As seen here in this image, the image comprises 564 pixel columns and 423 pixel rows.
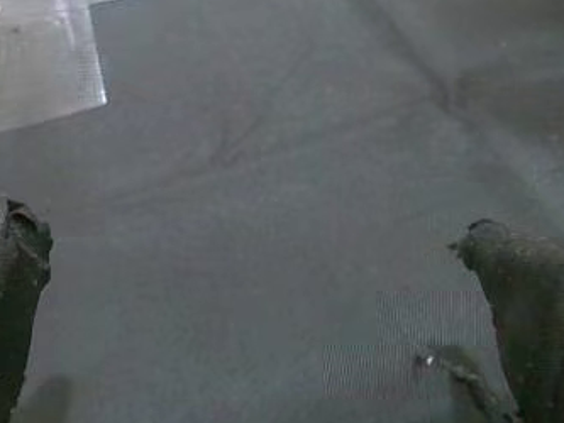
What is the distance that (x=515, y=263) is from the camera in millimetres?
96

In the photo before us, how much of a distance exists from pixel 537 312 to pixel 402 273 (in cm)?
10.9

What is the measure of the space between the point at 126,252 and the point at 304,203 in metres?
0.056

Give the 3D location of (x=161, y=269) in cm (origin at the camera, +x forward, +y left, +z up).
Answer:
(20.0, 3.5, -1.7)

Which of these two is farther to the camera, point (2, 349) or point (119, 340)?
point (119, 340)

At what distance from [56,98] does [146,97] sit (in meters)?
0.034

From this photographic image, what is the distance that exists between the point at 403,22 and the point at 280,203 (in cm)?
9.9

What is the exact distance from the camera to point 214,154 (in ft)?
0.744

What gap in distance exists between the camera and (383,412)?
0.578 ft

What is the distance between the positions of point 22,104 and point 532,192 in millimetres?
176

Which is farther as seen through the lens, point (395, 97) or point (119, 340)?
point (395, 97)

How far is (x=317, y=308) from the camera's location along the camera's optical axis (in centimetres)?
19.3

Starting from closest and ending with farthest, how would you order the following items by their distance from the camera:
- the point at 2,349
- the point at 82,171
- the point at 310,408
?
the point at 2,349 → the point at 310,408 → the point at 82,171

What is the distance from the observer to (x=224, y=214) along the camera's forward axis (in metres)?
0.212

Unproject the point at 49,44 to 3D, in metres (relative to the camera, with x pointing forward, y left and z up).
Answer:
(0.262, 0.093, 0.066)

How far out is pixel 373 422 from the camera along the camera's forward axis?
6.87 inches

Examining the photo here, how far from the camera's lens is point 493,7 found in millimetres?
269

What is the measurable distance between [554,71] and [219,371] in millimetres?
158

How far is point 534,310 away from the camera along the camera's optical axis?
91 millimetres

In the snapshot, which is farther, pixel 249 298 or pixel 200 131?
pixel 200 131

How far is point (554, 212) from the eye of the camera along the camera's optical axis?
211 mm

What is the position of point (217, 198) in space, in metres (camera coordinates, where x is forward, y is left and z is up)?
(0.216, 0.021, 0.004)

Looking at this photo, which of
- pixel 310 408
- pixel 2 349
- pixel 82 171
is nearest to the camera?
pixel 2 349
